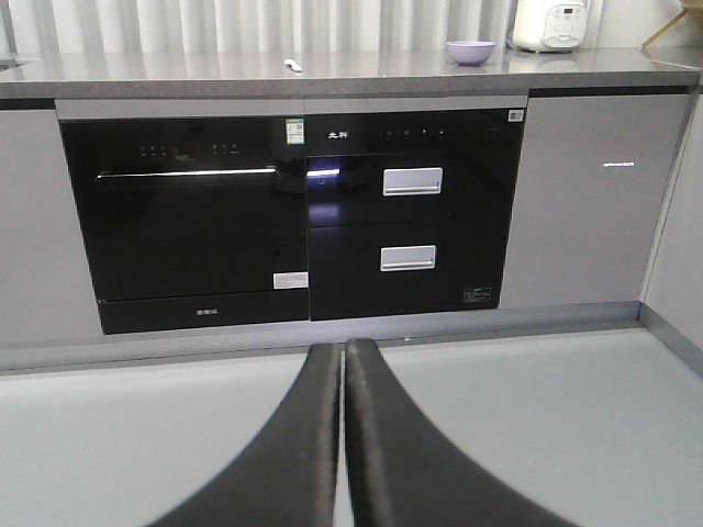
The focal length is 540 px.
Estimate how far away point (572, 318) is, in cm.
175.1
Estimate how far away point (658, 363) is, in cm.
159.0
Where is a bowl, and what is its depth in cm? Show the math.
Pixel: (465, 52)
Edge pixels: (449, 53), (491, 53)
Size in pixels = 491 − 449 = 42 px
True size ≈ 11.0 cm
Distance = focal length × true size / size in pixels = 540 × 11.0 / 42 = 141.4 cm
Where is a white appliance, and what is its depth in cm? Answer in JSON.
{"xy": [547, 24], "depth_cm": 173.9}
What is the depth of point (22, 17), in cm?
175.0
